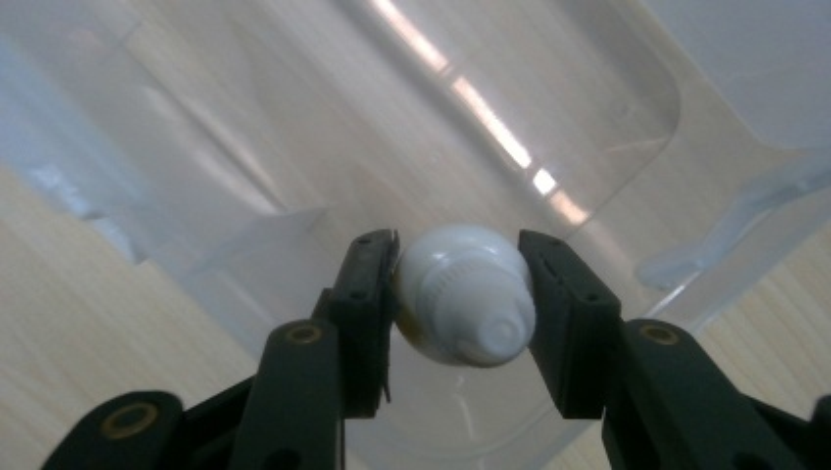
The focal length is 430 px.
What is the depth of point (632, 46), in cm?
19.5
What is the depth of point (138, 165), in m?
0.205
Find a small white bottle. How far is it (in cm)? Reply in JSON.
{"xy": [463, 294], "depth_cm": 7.7}
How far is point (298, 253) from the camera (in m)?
0.210
